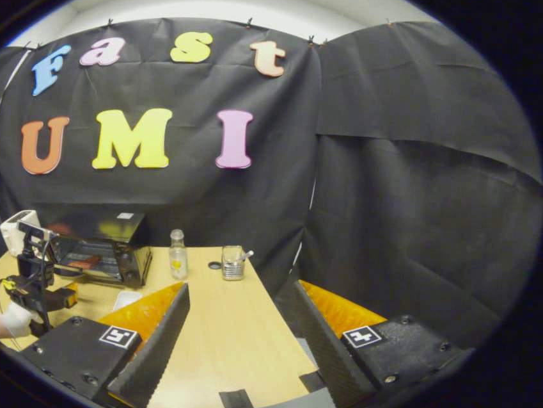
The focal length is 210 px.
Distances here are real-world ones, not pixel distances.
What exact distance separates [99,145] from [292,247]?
3.726 ft

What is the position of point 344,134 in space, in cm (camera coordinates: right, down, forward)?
(32.6, -33.8, 80.5)

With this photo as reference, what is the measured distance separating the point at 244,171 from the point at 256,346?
0.771m

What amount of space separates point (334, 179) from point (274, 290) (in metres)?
0.831

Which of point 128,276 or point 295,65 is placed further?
point 295,65

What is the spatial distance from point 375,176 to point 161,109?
907mm

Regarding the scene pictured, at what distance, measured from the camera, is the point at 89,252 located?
1.683 ft

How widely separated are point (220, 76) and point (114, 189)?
29.31 inches

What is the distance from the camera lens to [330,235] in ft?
2.964

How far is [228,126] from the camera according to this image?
0.815m

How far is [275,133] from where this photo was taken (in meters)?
0.915

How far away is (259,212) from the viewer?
99.5 cm

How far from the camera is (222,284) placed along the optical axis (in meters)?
0.620

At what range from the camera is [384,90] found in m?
0.573

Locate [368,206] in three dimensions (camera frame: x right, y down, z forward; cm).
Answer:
(37.3, 0.9, 72.5)

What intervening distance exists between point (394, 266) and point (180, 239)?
734 millimetres

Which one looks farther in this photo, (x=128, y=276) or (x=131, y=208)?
(x=131, y=208)

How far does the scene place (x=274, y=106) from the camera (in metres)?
0.853

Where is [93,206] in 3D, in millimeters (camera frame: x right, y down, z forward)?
(-754, 9, 632)

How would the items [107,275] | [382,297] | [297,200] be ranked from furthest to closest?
[297,200] > [382,297] > [107,275]

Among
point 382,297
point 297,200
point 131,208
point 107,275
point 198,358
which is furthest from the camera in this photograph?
point 297,200

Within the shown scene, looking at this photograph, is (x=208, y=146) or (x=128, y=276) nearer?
(x=128, y=276)

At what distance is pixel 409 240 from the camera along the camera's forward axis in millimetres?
564
